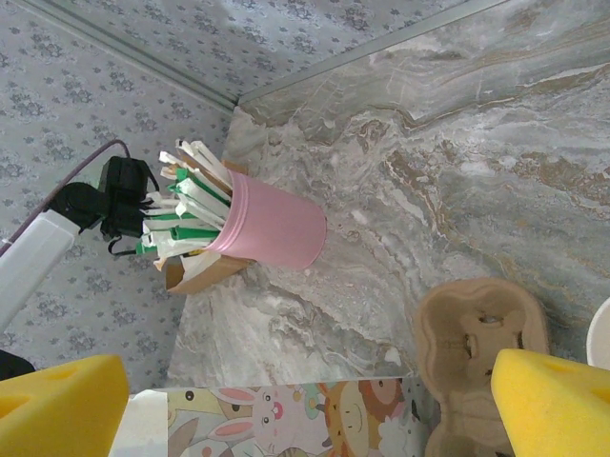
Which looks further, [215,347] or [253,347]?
[215,347]

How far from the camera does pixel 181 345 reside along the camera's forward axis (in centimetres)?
75.9

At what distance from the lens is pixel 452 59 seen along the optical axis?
1.463ft

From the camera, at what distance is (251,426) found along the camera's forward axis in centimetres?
22.0

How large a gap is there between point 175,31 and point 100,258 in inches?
18.09

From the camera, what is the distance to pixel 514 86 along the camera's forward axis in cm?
38.1

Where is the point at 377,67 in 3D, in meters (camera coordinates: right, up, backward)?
(0.104, 0.235, -0.538)

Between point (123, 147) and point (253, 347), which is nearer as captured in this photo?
point (253, 347)

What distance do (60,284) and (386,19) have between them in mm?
727

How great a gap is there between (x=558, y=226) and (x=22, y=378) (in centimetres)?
37.2

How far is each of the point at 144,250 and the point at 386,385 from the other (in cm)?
30.9

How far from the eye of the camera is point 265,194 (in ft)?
1.55

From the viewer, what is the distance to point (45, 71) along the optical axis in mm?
665

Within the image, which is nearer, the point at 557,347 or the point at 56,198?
the point at 557,347

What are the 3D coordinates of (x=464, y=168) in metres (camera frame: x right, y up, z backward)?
(0.171, 0.065, -0.400)

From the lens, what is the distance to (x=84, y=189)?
1.780 feet

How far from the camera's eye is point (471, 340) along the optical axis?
13.31 inches
